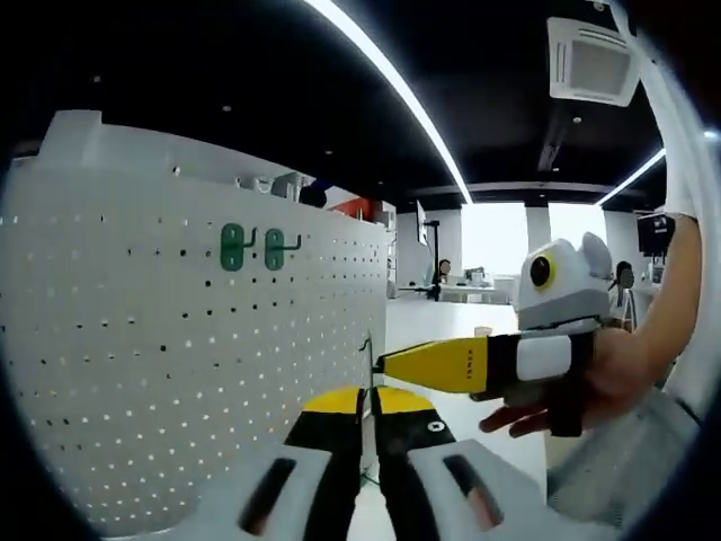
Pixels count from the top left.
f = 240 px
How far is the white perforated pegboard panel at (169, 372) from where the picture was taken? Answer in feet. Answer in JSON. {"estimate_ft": 0.5}
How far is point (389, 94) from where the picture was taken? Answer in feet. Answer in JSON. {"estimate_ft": 6.7}
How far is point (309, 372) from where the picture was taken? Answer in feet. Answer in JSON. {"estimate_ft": 0.9}
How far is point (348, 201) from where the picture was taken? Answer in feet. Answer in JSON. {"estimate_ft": 14.9}
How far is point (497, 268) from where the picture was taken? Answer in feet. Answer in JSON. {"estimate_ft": 15.8}
